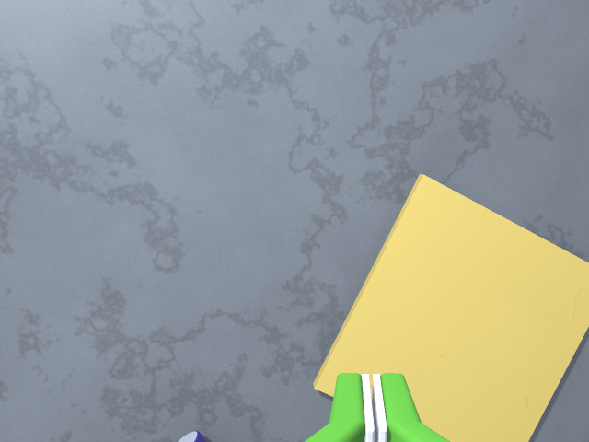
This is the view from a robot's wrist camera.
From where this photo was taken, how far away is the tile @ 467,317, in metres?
about 0.182m
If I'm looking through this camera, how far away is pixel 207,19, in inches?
about 6.7in
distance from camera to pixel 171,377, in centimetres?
about 18.2cm
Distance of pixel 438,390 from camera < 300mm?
yep
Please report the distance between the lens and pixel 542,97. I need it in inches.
about 7.1in
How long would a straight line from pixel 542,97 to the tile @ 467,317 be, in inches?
about 3.3in
